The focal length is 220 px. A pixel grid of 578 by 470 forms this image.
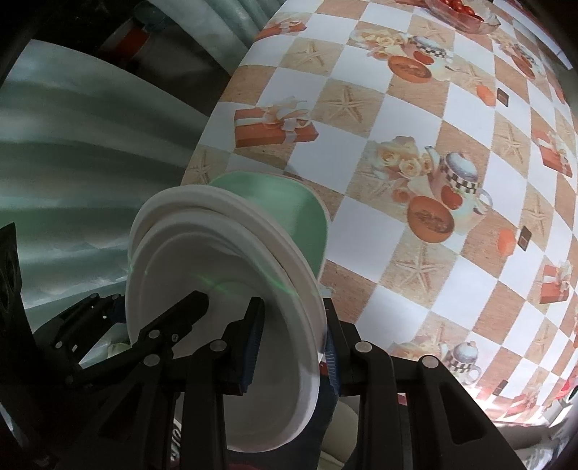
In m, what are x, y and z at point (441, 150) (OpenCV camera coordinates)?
(0.153, -0.093, 0.169)

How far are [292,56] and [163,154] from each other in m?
0.448

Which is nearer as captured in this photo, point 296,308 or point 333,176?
point 296,308

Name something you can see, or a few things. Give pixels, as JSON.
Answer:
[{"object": "white plates", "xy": [216, 274]}]

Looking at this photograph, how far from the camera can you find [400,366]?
2.73 inches

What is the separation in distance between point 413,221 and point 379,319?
103 millimetres

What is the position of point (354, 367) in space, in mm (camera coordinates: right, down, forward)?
(24, 46, 71)

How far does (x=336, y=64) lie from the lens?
0.188 m

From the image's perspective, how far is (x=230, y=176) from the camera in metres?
0.226

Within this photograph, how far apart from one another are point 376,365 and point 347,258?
14.8 centimetres

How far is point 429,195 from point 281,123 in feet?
0.552

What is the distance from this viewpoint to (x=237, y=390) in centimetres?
6.4

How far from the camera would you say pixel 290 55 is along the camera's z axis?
0.201 metres

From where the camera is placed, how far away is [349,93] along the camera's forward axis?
19.0cm

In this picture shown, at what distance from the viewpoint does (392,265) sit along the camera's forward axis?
19.6cm

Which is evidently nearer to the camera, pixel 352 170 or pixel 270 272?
pixel 270 272

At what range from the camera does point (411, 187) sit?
7.23 inches

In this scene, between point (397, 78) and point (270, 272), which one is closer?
point (270, 272)
